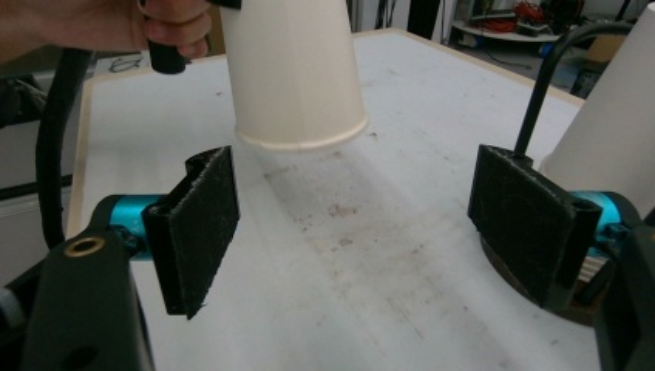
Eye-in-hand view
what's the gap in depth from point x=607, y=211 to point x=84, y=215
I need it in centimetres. 17.0 cm
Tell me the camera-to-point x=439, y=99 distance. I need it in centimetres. 40.3 cm
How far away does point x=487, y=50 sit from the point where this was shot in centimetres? 272.5 cm
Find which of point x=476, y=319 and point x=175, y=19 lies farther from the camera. point x=175, y=19
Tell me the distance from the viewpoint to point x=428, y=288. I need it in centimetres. 19.9 cm
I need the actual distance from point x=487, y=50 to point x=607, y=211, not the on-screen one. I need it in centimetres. 312.2 cm
